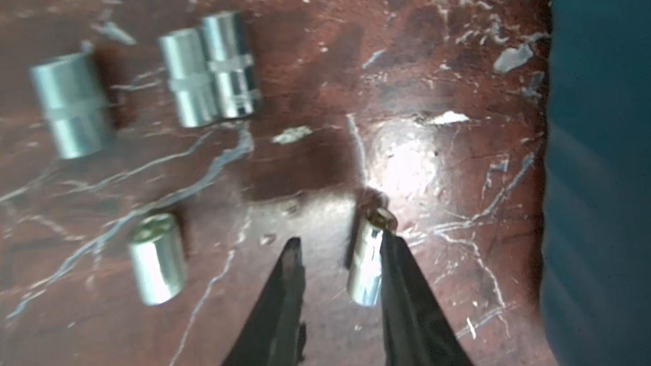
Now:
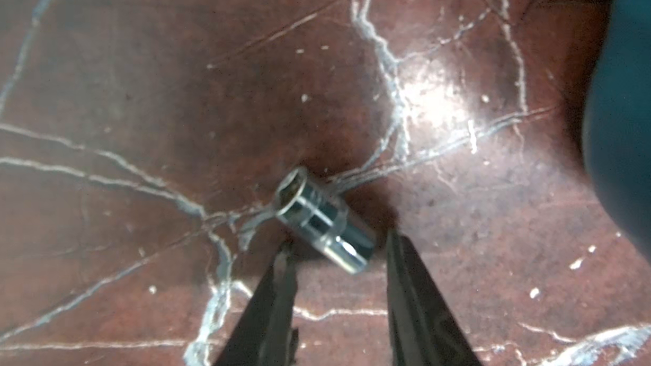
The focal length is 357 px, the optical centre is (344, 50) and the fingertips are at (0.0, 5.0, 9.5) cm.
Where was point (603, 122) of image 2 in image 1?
[553, 318]
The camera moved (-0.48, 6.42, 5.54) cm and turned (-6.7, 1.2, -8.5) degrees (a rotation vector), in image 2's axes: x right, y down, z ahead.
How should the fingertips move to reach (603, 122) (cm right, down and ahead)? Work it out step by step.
Same point in image 1: (553, 318)
Lens distortion: small, but non-square pixels can throw off triangulation
Estimated depth ≈ 7.6 cm
Right of the camera = (x - centre x) * depth / focal length = (603 - 344) * 7.6 / 357 = 5.5 cm
Down from the camera = (y - centre y) * depth / focal length = (122 - 50) * 7.6 / 357 = 1.5 cm
Offset = (right, down, depth) - fingertips = (5.5, 1.5, 7.6) - (0.0, 5.0, 9.5) = (5.5, -3.5, -1.9) cm
Is that point where the fingertips would close? no
